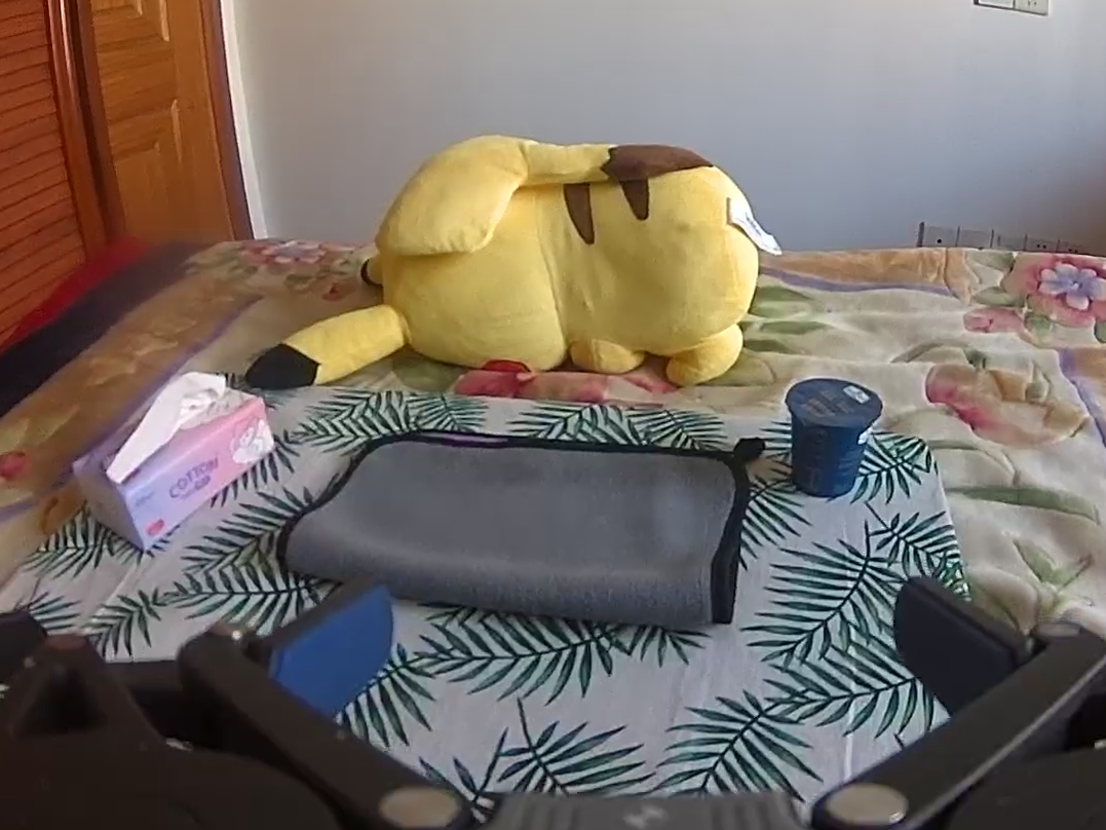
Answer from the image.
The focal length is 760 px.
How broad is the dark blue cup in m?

0.054 metres, roughly.

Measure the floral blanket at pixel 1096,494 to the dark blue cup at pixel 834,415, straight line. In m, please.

roughly 0.252 metres

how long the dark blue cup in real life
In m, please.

Around 0.084 metres long.

